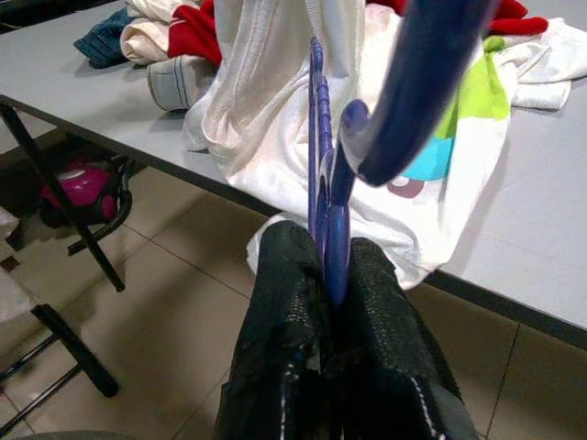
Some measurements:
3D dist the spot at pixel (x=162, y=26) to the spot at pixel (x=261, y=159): 13.9in.
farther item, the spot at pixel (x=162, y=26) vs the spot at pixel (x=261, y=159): The spot at pixel (x=162, y=26).
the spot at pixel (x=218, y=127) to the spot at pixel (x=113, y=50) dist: 15.0in.
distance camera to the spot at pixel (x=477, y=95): 11.4in.
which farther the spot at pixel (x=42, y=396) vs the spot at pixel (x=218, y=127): The spot at pixel (x=42, y=396).
